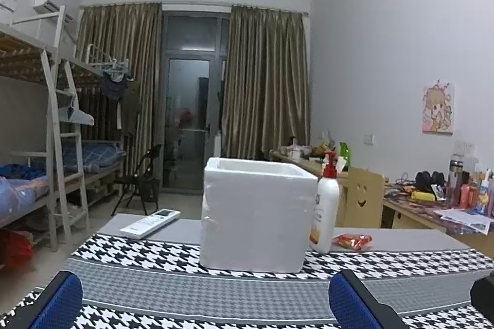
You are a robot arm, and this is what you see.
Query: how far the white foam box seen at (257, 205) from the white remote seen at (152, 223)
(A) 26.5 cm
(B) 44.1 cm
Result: A
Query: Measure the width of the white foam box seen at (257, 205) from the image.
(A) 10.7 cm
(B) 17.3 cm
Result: B
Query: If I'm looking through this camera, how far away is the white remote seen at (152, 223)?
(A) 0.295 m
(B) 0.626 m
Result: B
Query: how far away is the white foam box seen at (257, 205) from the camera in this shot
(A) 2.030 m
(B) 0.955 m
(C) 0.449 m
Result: C
